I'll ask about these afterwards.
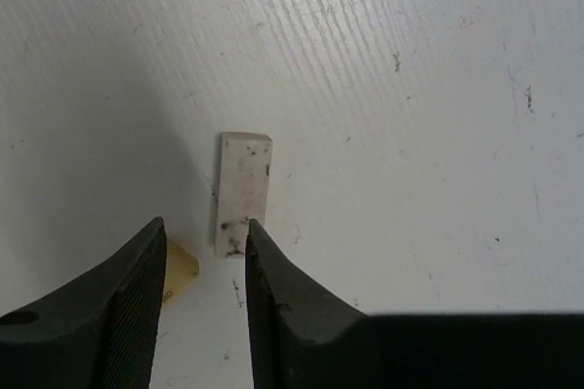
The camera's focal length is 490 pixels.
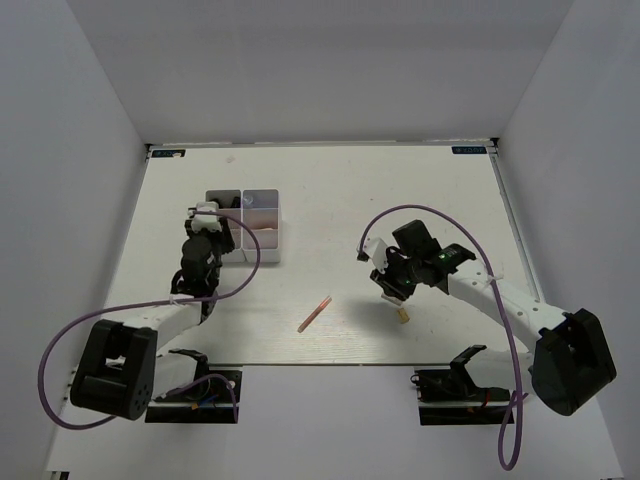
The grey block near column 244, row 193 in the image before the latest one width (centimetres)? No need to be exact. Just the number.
2
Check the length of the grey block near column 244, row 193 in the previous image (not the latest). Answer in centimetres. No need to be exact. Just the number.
5
